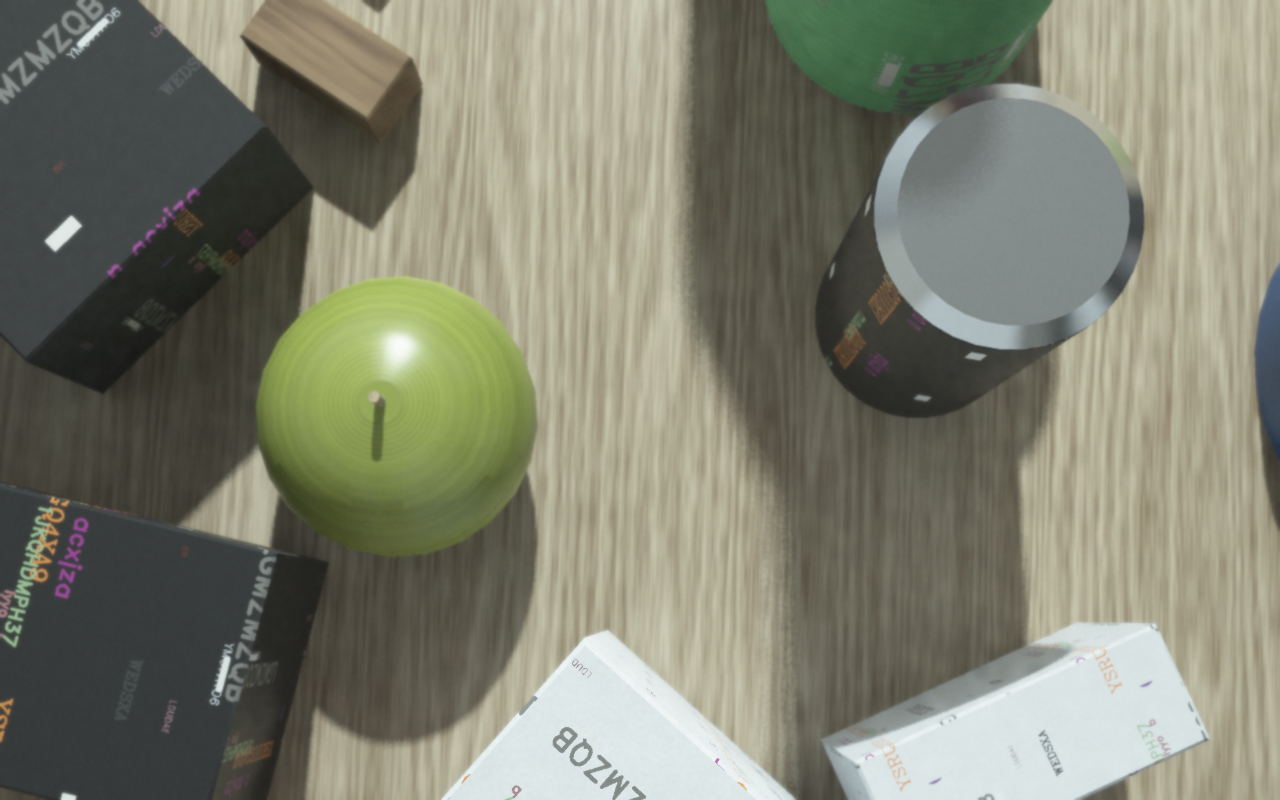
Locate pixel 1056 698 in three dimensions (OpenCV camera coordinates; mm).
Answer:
(91, 65, 408)

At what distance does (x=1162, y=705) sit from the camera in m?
0.408

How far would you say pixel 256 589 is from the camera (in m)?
0.416

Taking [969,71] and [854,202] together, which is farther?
[854,202]

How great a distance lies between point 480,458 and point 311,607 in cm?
7.3

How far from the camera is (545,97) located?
0.502 m

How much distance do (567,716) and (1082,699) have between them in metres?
0.164

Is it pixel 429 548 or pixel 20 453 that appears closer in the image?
pixel 429 548

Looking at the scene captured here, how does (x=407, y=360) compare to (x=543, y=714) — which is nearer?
(x=543, y=714)

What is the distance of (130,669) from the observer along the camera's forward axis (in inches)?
16.29

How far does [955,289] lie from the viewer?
360mm

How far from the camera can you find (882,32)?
43.6cm

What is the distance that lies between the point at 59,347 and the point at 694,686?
17.9 centimetres

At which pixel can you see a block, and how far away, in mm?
(334, 62), 477 mm

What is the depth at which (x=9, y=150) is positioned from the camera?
1.429ft

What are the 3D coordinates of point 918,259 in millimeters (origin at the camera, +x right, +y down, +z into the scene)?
(54, -27, 361)

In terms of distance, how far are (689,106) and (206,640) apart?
7.58 inches

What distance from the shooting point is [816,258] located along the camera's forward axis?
1.630 feet
